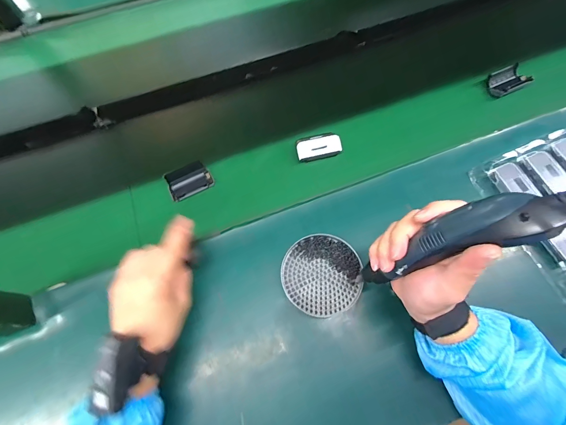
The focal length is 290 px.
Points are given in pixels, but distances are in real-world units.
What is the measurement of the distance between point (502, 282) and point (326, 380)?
0.958 feet

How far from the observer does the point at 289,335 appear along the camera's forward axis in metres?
0.399

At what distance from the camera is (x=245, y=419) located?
36.5cm

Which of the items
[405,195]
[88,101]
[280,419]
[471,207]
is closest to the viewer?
[471,207]

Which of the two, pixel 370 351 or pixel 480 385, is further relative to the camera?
pixel 370 351

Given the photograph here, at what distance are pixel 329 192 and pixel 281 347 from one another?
0.774 feet

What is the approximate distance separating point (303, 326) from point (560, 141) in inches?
19.76

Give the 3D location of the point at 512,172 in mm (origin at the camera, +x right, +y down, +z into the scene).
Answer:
(356, -62, 446)

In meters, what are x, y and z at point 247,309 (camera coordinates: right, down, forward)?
(-0.050, 0.135, 0.402)

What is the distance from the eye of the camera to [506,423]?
12.28 inches

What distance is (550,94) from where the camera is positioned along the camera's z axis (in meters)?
0.860

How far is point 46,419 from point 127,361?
0.221 meters

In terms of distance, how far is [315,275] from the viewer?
0.416m

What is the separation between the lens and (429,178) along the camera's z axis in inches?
18.70

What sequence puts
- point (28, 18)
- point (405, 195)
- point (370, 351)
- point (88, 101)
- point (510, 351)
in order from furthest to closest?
1. point (88, 101)
2. point (28, 18)
3. point (405, 195)
4. point (370, 351)
5. point (510, 351)

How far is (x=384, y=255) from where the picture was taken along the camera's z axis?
0.999 ft

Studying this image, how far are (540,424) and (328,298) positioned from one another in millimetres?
244

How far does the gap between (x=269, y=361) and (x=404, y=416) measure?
0.604ft

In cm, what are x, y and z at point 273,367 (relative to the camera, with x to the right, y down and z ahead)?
(-1.2, 20.7, 38.5)

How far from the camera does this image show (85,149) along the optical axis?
609 mm

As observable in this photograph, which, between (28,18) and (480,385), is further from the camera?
(28,18)

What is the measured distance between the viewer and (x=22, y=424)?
36.4 centimetres

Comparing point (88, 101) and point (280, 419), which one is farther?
point (88, 101)
